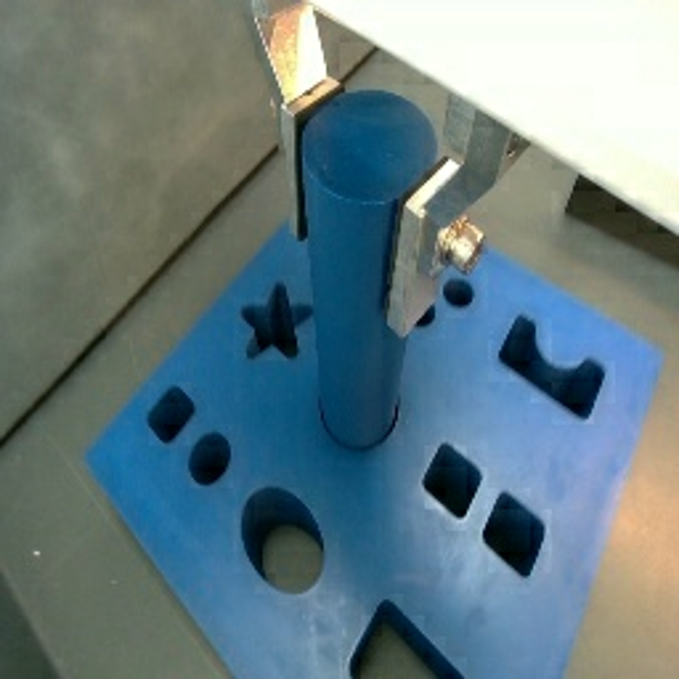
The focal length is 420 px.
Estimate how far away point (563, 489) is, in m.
0.199
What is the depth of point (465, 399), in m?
0.224
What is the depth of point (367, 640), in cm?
19.7
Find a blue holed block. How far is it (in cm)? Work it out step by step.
Position in the image: (478, 529)
Edges: (141, 392), (602, 537)
Size in pixels = sqrt((602 - 141)**2 + (537 - 392)**2) = 483 px
Actual size ~ 24.5 cm
Distance from the camera = focal length * actual size / size in pixels = 420 * 24.5 / 483 = 21.3 cm
